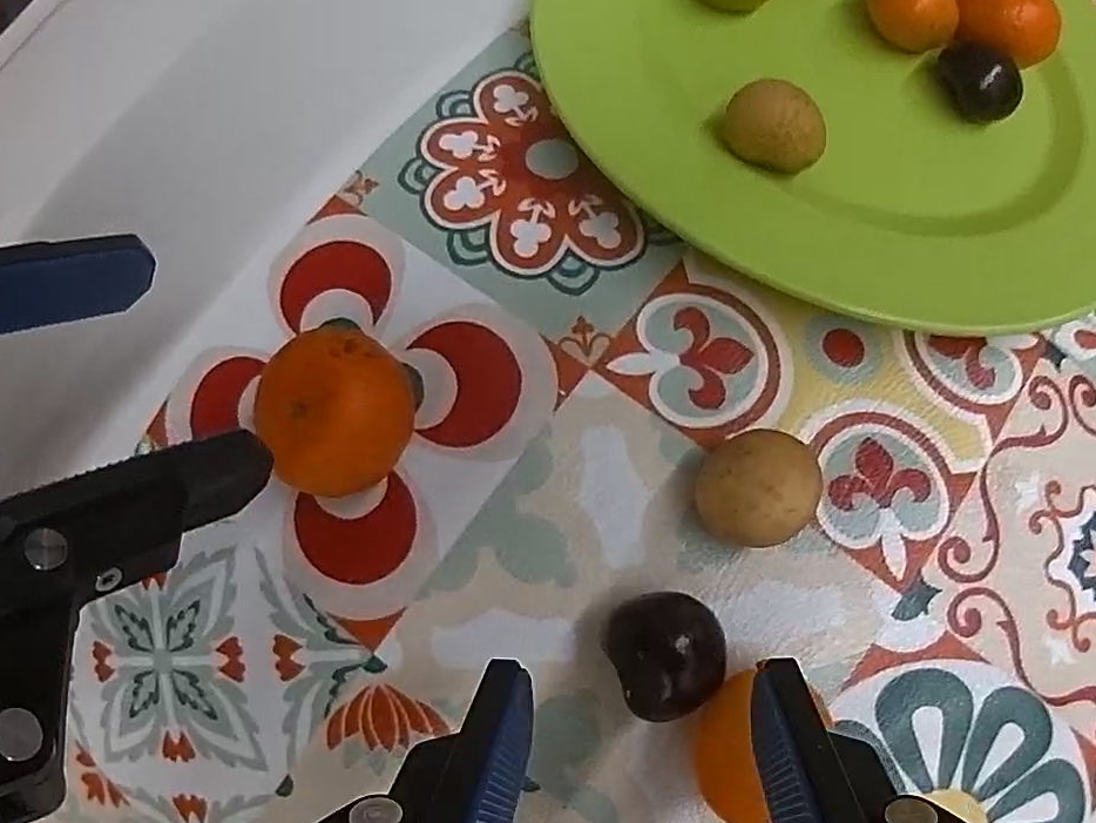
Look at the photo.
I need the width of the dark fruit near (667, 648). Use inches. 1
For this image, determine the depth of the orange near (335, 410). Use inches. 6
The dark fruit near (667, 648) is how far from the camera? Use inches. 6
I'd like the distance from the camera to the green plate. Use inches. 7
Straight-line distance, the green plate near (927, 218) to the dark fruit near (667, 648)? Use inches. 6
